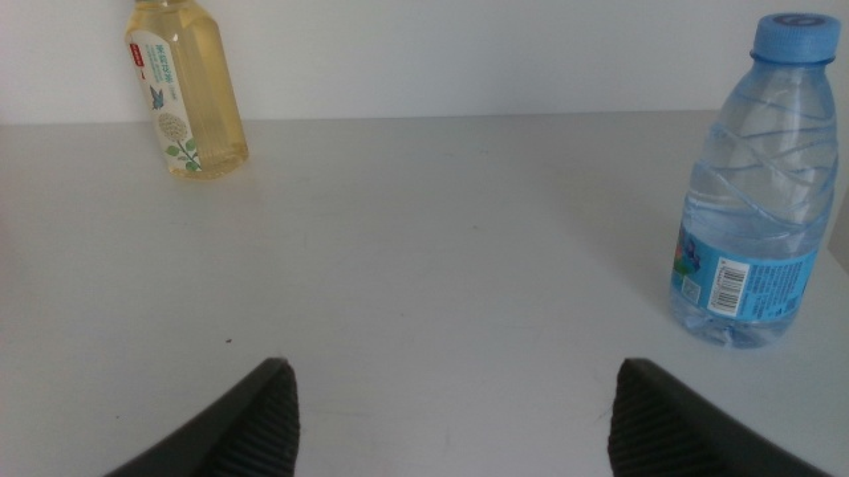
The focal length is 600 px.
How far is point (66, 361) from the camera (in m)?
0.349
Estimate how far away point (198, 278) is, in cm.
40.9
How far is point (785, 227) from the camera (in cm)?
28.0
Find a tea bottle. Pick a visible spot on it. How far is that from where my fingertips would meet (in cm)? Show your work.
Where the fingertips would meet: pixel (458, 396), depth ≈ 11.9 cm
Tea bottle: pixel (185, 88), depth ≈ 48.7 cm
Forward = object depth − fingertip depth = 48.7 − 11.9 = 36.8 cm
Right of the fingertips ≈ -20.1 cm
Down from the fingertips ≈ -15.2 cm
Straight-line distance = √(forward² + right² + down²) = √(36.8² + (-20.1)² + (-15.2)²) = 44.6 cm
